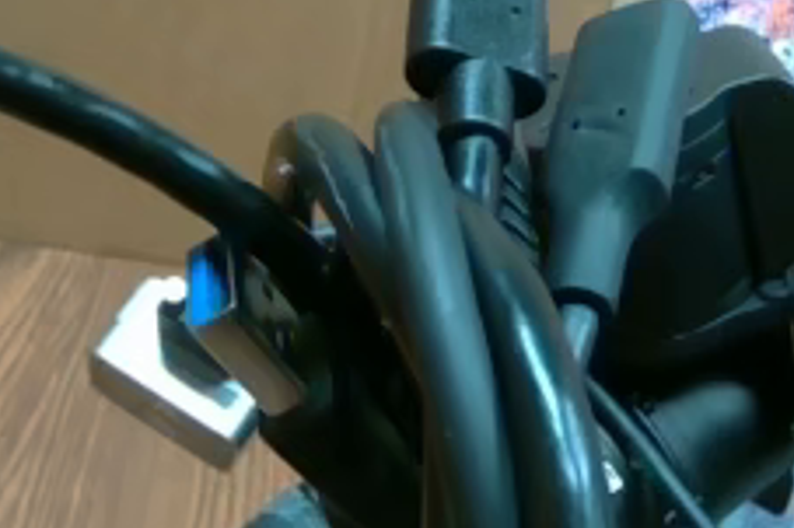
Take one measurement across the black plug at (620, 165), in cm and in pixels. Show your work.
Physical size: about 2.4 cm
Edge pixels: (547, 153), (668, 174)
Size in pixels = sqrt((668 - 547)^2 + (174 - 153)^2) = 123 px
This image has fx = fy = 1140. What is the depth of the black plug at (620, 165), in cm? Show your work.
Depth = focal length * physical size / size in pixels = 1140 * 2.4 / 123 = 22.2 cm
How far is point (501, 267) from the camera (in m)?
0.086
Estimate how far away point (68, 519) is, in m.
0.611
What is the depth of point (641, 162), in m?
0.224
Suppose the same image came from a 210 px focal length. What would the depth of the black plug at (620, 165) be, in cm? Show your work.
Depth = focal length * physical size / size in pixels = 210 * 2.4 / 123 = 4.1 cm
